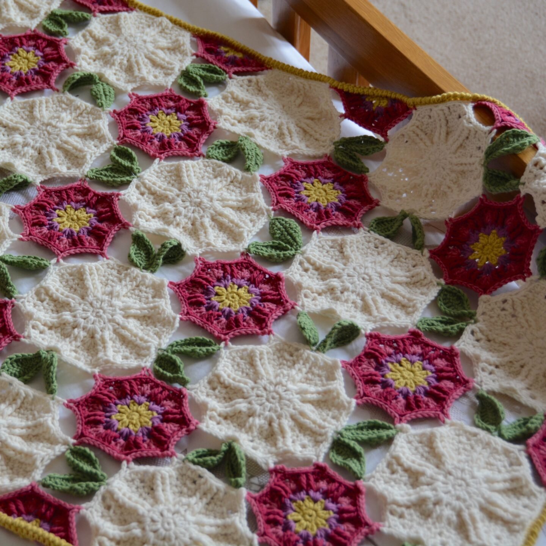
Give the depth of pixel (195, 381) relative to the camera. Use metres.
0.701 m
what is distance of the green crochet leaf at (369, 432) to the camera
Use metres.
0.667 m
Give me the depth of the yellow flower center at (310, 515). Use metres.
0.638 m
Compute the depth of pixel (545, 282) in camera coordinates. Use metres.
0.703 m
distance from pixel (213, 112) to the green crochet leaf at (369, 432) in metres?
0.345 m
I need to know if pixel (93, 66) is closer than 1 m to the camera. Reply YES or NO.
YES
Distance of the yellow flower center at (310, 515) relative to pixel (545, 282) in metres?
0.258 m
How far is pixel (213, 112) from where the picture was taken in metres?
0.841 m
